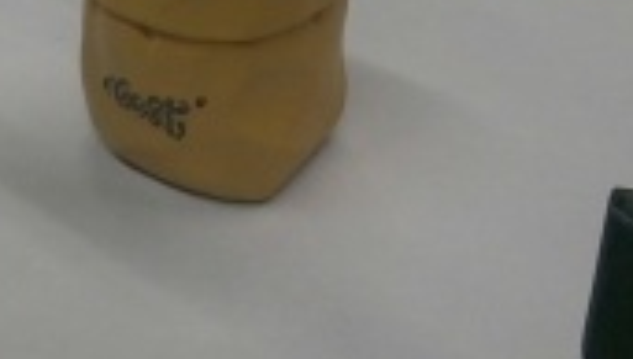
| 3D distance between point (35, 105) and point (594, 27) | 217 millimetres |
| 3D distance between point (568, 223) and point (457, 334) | 57 millimetres |
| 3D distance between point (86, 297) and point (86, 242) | 22 millimetres |
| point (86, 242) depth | 234 millimetres |
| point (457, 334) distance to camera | 213 millimetres |
